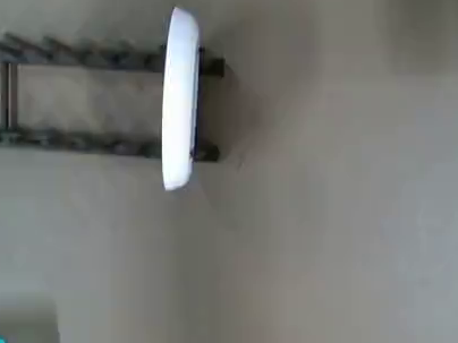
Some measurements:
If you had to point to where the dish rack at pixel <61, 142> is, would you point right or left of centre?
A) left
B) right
A
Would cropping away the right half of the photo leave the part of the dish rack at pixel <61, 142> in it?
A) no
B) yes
B
